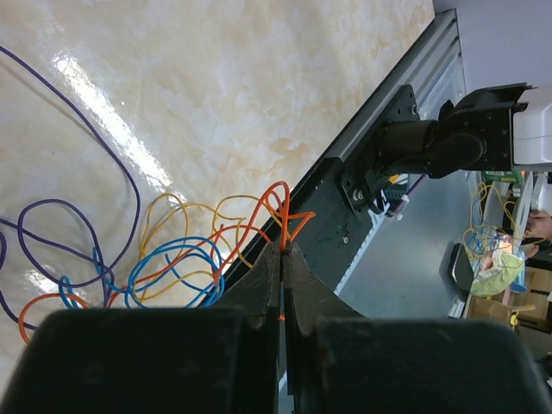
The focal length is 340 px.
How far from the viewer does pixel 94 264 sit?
202 mm

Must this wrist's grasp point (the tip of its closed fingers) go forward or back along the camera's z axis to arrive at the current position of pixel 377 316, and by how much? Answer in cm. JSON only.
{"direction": "back", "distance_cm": 11.6}

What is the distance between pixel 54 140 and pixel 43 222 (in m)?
0.045

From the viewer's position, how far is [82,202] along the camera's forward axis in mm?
193

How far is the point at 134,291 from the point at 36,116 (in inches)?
4.63

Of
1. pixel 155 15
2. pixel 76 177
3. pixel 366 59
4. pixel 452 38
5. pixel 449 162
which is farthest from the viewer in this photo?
pixel 452 38

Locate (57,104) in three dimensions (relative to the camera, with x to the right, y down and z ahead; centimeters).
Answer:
(-11.9, -5.5, 17.8)

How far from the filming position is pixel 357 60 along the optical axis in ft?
1.216

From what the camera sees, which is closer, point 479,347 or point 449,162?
point 479,347

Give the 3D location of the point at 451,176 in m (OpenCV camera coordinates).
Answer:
(0.317, -0.058, 0.621)

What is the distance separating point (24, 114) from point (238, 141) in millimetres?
138

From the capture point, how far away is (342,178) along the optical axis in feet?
1.186

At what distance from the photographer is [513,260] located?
2490 millimetres

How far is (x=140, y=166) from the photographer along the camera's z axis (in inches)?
8.43

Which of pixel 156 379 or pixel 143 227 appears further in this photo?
pixel 143 227

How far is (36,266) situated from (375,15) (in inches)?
15.98

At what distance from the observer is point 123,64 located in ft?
0.654

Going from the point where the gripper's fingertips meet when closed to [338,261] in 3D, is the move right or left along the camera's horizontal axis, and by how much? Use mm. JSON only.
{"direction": "right", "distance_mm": 64}

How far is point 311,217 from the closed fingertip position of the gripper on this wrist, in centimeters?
19.3

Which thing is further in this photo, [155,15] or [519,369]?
[155,15]

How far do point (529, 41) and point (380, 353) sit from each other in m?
0.678

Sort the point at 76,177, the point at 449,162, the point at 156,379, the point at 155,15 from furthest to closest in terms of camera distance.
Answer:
the point at 449,162 → the point at 155,15 → the point at 76,177 → the point at 156,379

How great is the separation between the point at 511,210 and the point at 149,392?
91.9 centimetres

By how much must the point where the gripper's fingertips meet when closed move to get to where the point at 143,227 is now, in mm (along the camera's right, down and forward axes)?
(-91, -6, 72)

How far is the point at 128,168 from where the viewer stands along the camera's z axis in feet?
0.685

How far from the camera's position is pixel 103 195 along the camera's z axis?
20.1cm

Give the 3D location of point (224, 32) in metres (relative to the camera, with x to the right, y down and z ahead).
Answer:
(-0.041, -0.129, 0.246)
